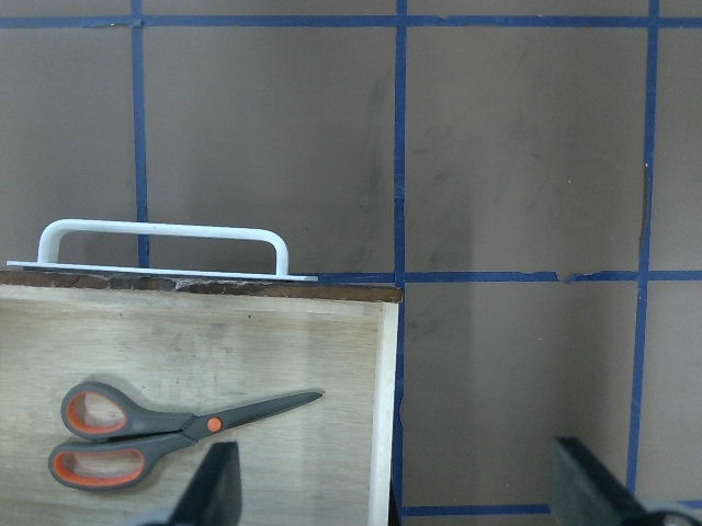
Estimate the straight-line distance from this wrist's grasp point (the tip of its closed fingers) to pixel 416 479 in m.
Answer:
0.391

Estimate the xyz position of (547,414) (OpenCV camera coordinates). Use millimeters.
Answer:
(191, 156, 509)

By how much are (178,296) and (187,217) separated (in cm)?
17.1

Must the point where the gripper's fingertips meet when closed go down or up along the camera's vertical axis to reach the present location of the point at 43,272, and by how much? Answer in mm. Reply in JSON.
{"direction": "up", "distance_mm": 52}

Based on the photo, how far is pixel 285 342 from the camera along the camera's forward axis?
1.251 ft

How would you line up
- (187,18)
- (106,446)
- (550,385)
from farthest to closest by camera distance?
1. (550,385)
2. (187,18)
3. (106,446)

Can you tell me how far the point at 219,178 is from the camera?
18.95 inches

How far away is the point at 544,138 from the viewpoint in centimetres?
48.3

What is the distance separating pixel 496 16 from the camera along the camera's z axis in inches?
18.58

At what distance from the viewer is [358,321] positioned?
1.257 feet

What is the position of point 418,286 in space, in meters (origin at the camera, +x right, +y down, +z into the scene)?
(0.060, 0.026, 0.494)

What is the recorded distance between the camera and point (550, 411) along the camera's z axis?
509 millimetres

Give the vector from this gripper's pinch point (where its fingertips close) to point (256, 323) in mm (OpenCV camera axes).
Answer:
(-87, -12, 222)

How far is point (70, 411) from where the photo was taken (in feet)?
1.217

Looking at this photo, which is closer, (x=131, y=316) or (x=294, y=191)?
(x=131, y=316)

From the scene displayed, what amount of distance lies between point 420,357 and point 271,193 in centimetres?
21.6

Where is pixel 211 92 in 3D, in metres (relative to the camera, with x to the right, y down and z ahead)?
(-0.136, -0.156, 0.473)

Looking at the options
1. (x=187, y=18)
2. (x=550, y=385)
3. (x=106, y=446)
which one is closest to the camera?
(x=106, y=446)

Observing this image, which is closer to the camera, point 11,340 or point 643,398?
point 11,340

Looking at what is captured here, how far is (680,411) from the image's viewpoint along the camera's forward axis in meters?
0.512

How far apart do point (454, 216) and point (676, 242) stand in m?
0.220

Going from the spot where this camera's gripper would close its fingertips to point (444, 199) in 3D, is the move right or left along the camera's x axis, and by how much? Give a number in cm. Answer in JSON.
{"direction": "right", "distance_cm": 7.3}

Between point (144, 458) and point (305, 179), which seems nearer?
point (144, 458)

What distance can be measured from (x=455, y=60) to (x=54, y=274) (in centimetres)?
37.8

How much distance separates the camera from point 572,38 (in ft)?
1.558

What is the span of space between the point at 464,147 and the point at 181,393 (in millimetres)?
329

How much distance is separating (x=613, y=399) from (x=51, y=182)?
589 millimetres
